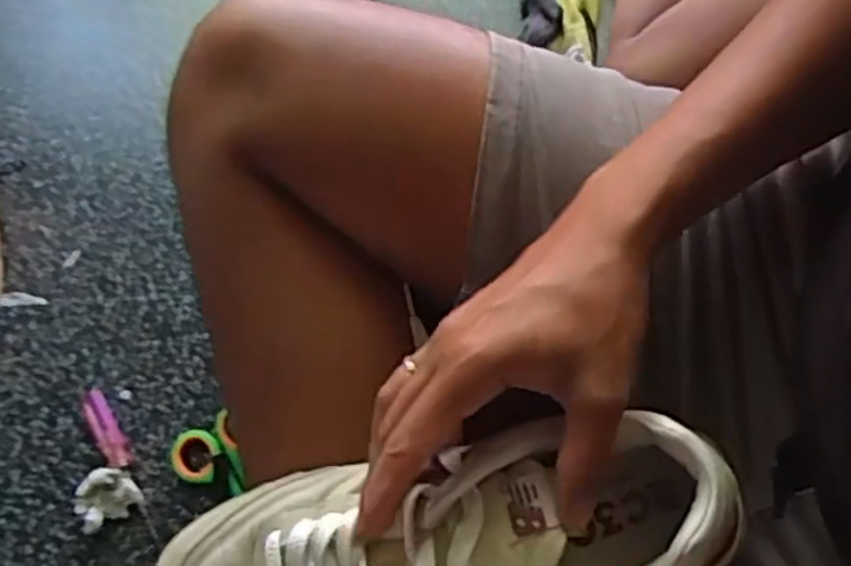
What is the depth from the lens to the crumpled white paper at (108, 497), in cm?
55.1
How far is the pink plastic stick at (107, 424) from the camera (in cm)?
57.2
